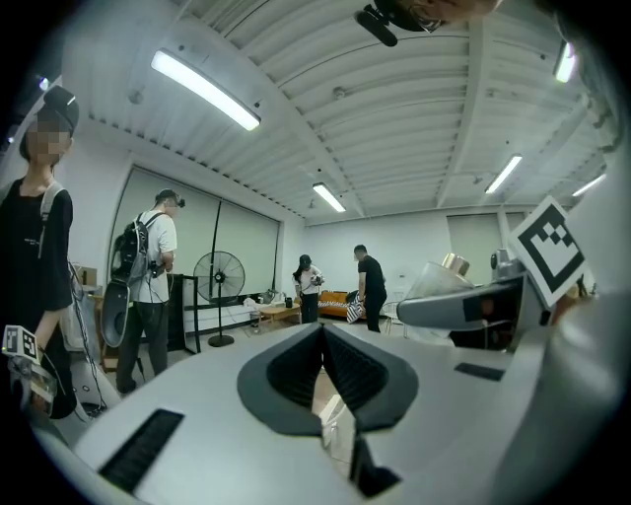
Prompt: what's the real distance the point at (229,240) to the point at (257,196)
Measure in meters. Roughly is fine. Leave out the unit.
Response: 1.16

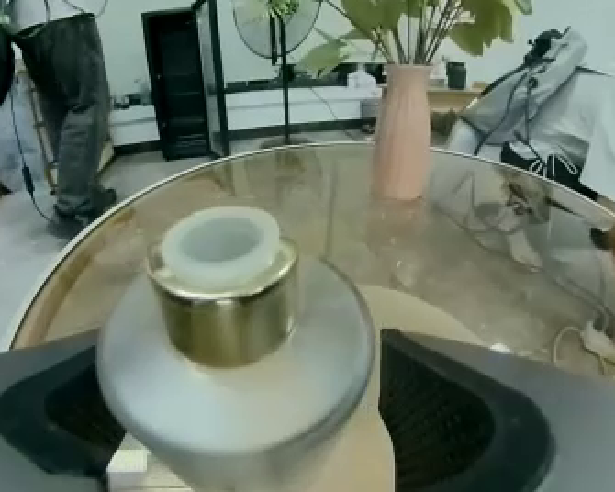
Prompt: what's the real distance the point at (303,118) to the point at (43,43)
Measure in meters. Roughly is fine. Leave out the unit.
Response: 2.00

